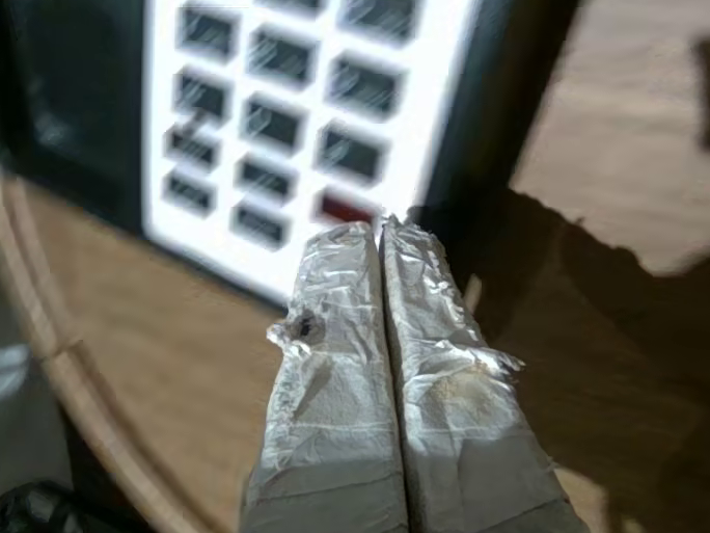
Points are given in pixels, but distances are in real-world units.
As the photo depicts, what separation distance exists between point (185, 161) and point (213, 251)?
0.94 inches

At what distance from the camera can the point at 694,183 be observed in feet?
0.489

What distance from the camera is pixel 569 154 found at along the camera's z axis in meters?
0.158

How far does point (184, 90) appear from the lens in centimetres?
15.4

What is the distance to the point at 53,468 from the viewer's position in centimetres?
70.1

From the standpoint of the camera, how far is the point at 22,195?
23.6 cm

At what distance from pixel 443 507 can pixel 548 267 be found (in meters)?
0.105

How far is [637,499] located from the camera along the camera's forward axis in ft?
0.581

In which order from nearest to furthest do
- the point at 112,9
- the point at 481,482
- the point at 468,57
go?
the point at 481,482
the point at 468,57
the point at 112,9

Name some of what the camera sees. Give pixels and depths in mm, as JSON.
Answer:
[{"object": "grey keys", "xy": [283, 75], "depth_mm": 141}]

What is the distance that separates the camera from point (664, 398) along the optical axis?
16.6 centimetres

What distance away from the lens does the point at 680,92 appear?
5.71 inches

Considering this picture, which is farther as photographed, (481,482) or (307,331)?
(307,331)

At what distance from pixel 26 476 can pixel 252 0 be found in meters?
0.686

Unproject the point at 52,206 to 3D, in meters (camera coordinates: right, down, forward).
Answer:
(-0.107, -0.021, 0.233)

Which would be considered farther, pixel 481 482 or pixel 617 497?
pixel 617 497

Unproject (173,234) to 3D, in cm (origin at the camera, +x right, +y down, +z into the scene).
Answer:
(-4.8, -0.8, 17.6)

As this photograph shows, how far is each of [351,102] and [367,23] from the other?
0.016 metres
